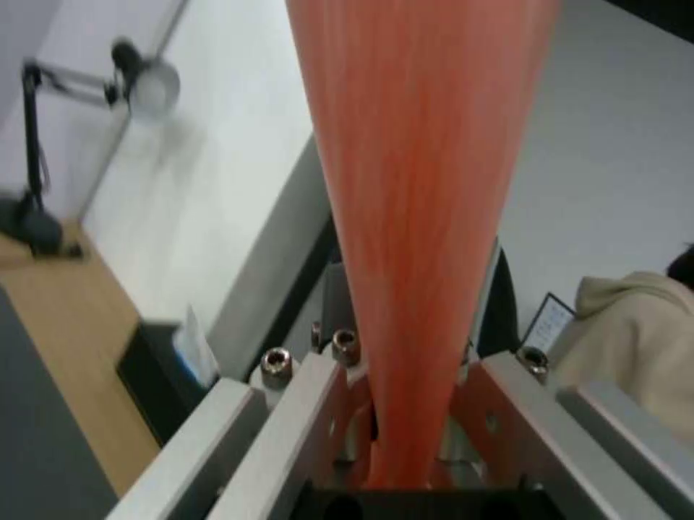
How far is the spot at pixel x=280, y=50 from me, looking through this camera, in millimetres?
843
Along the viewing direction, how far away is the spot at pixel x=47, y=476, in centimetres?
49.5
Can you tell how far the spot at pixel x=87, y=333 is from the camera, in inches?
28.4
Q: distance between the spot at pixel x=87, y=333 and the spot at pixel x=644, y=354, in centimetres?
120.0
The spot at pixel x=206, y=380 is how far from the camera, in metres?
0.690
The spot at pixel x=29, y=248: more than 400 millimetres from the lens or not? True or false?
True
